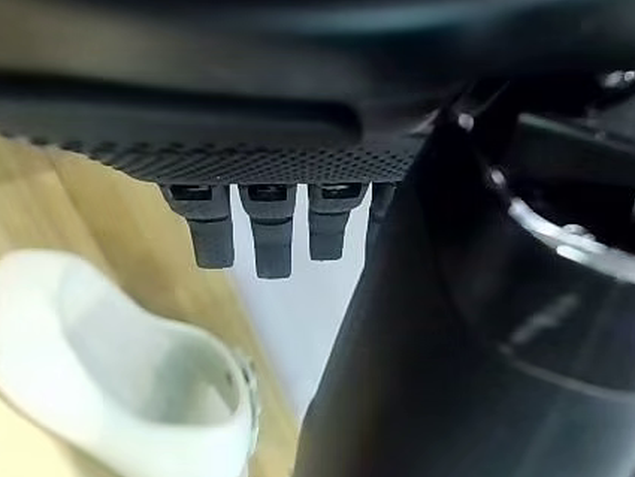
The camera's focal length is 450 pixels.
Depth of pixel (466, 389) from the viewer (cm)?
approx. 5.8 centimeters
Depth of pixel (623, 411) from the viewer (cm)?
approx. 5.5 centimeters
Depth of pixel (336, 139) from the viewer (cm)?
approx. 6.8 centimeters
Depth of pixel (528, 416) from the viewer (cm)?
approx. 5.6 centimeters
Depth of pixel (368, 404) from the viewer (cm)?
approx. 7.0 centimeters
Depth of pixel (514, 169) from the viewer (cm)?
approx. 5.8 centimeters
